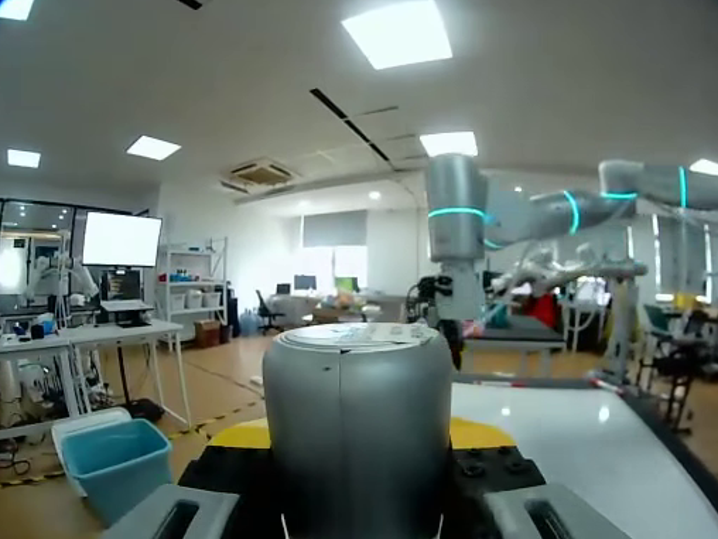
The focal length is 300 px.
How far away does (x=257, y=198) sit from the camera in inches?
199.54

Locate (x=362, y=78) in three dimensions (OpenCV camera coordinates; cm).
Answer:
(1.7, -154.2, 205.9)

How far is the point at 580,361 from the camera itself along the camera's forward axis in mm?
2941

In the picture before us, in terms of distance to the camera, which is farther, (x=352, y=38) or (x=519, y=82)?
(x=519, y=82)

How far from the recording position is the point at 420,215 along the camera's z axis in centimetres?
502.6

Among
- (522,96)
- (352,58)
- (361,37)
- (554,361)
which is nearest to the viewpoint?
(361,37)

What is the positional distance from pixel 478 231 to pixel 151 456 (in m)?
1.39

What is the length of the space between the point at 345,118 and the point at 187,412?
2.87 m

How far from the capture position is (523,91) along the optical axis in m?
1.92

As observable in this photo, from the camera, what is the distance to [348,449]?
0.06 m

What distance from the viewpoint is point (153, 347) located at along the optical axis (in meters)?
1.80

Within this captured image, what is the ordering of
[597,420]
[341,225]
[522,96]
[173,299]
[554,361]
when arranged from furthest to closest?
[341,225] > [173,299] > [554,361] > [522,96] > [597,420]

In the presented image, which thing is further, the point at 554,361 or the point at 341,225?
the point at 341,225

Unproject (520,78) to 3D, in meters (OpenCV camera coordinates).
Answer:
(1.253, -1.550, 1.763)

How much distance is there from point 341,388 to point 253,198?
5536 mm

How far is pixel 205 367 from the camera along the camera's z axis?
3.04 m

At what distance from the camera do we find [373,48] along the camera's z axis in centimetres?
161.2

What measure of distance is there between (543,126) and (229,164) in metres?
3.86

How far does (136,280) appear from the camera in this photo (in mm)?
1759

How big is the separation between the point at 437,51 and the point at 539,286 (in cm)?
168.8

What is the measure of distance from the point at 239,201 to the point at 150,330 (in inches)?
164.85

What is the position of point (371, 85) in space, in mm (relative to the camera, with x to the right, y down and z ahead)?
(88, -1539, 2160)

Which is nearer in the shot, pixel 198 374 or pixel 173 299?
pixel 198 374
